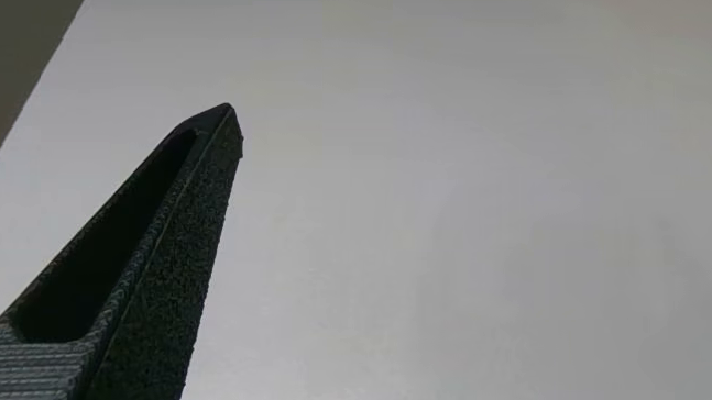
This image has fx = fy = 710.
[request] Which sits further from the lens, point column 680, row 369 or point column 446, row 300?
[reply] point column 446, row 300
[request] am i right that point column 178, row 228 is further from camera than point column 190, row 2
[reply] no
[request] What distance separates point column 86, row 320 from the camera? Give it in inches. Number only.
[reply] 3.4
